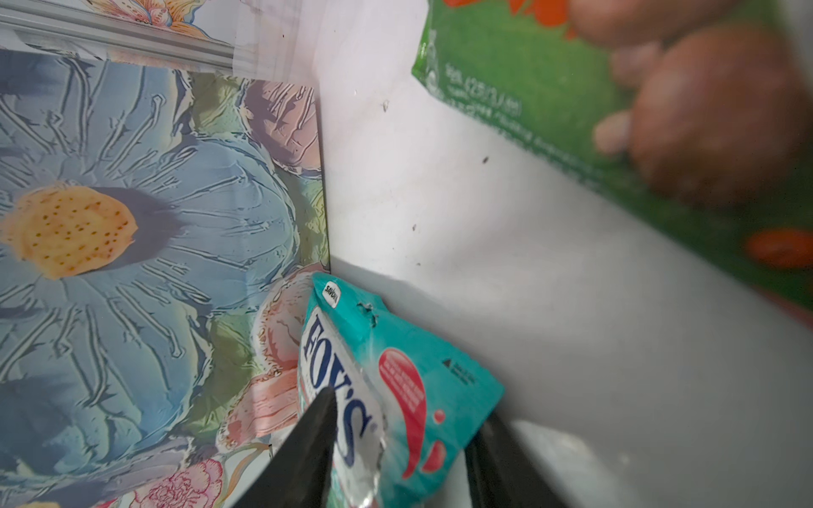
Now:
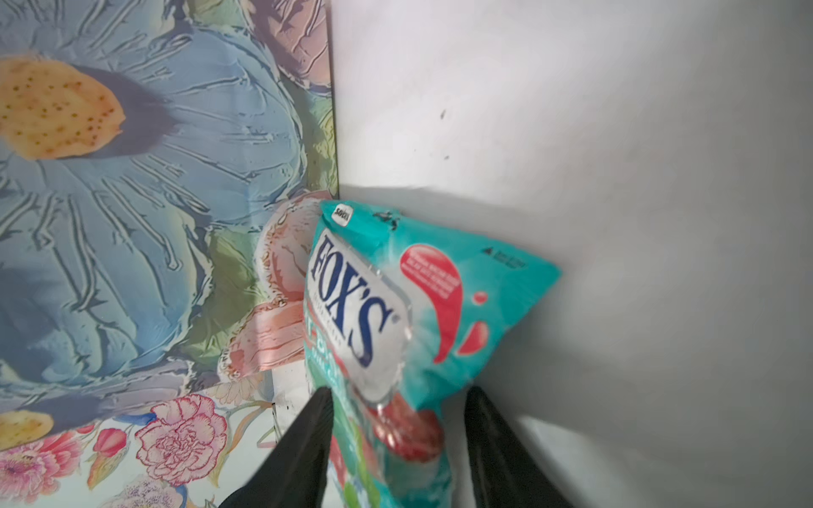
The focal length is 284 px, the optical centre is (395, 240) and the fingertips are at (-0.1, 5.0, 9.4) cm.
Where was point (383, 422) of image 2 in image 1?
out of view
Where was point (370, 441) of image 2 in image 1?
out of view
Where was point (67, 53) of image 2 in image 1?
[89, 178]
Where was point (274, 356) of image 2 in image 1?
[269, 423]
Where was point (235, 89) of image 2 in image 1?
[234, 187]
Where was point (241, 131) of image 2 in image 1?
[240, 224]
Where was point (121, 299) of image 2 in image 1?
[129, 390]
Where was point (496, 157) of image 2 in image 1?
[457, 278]
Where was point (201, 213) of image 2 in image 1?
[203, 303]
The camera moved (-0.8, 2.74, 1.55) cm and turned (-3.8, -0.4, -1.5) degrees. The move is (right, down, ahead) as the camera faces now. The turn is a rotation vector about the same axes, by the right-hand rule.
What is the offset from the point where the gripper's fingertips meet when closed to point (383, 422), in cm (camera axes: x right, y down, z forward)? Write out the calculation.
Match in image 1: out of view, so can't triangulate
Estimated depth ≈ 7.9 cm
Right of the camera ≈ -0.3 cm
Down from the camera ≈ 4.8 cm
Offset = (right, down, depth) − fingertips = (-0.3, 4.8, 7.9) − (-0.1, 5.0, 9.4) = (-0.2, -0.2, -1.5) cm
Between the fingers? yes
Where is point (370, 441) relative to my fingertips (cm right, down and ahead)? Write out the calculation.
Match in image 1: out of view, so can't triangulate
Estimated depth ≈ 8.6 cm
Right of the camera ≈ -0.8 cm
Down from the camera ≈ 5.7 cm
Offset = (right, down, depth) − fingertips = (-0.8, 5.7, 8.6) − (-0.1, 5.0, 9.4) = (-0.7, 0.7, -0.8) cm
Between the fingers? yes
